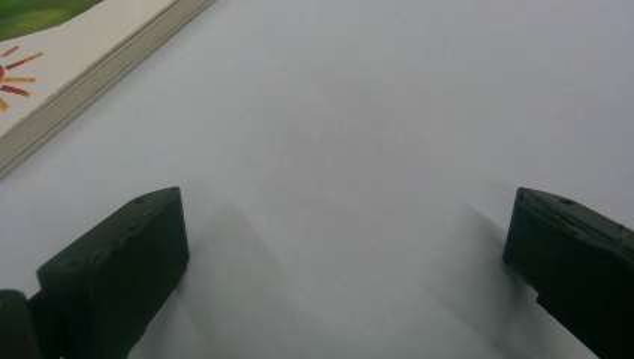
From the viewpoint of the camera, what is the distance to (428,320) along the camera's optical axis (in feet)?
0.30

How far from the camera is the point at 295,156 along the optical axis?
0.11m

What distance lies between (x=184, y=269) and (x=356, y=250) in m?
0.05

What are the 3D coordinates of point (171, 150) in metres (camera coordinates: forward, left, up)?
(0.114, 0.051, 0.010)

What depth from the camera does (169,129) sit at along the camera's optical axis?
0.12 metres

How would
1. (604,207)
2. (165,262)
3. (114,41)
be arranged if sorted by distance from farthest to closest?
(114,41), (604,207), (165,262)

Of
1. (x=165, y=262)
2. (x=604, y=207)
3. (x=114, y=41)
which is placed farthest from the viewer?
(x=114, y=41)

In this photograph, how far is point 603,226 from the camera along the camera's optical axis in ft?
0.20

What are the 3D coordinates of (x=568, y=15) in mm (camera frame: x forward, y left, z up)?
(146, -114, 74)

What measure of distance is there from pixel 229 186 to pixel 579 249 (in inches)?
3.62

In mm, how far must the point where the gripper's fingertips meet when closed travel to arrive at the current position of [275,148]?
29

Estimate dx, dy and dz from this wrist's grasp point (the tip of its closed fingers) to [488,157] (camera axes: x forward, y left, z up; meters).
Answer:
(0.002, -0.052, 0.014)

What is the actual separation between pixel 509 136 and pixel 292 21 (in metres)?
0.10

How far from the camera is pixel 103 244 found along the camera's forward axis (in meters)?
0.06

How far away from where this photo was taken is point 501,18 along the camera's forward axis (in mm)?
145

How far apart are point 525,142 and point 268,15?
0.386ft

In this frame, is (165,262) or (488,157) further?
(488,157)

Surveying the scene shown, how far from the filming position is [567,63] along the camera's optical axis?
0.438 ft

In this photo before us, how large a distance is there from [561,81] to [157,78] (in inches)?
6.34

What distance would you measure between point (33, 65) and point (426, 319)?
6.18 inches

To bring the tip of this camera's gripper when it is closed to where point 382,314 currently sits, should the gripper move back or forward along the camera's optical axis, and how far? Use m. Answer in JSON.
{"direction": "back", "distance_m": 0.021}

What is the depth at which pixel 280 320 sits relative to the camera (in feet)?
0.29

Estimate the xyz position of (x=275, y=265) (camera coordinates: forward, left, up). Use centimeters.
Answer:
(9.6, 1.2, -2.6)

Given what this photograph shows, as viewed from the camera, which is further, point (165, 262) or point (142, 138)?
point (142, 138)

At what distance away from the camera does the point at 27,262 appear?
0.09m

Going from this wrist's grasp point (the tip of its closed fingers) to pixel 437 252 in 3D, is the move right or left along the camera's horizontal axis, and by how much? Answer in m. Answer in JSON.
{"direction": "right", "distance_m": 0.028}

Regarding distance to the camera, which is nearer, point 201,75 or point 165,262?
point 165,262
